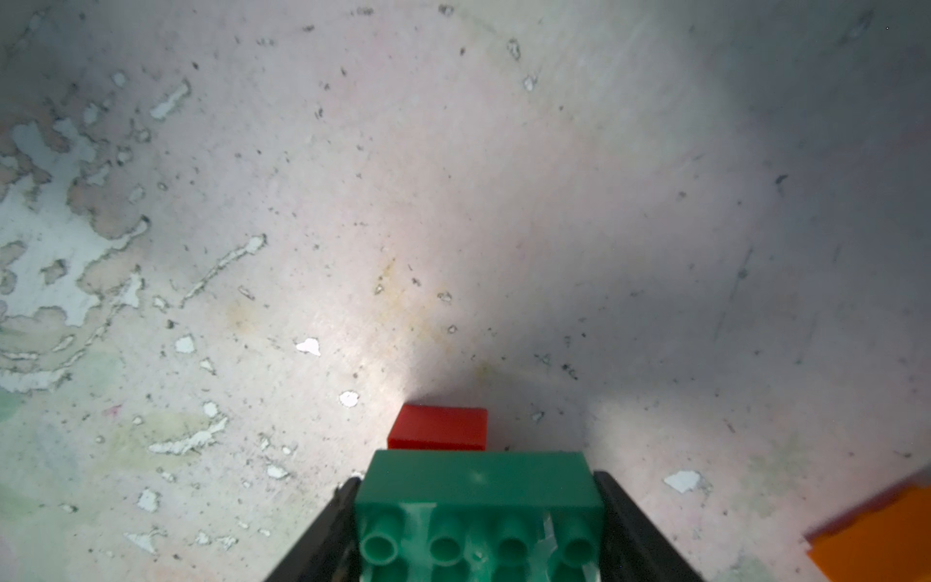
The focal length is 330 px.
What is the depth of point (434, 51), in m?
0.095
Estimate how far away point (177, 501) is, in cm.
14.2
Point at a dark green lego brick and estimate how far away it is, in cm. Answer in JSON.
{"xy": [463, 516], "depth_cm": 7.6}
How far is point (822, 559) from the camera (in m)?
0.121
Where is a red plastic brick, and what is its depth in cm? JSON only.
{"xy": [428, 427], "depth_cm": 11.0}
